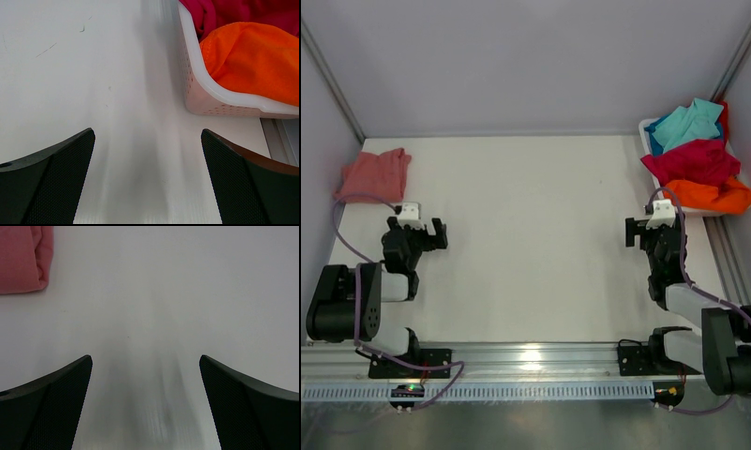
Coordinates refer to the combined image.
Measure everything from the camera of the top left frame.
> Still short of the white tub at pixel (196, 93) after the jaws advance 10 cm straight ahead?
Nope
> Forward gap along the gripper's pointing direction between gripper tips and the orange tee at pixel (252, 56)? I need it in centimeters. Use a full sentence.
For the fingertips to be even with the orange tee at pixel (252, 56), the arm must advance 6.6 cm.
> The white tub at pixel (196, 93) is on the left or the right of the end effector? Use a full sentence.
To line up with the white tub at pixel (196, 93), the gripper must shift right.
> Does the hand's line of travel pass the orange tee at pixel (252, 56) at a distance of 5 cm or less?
Nope
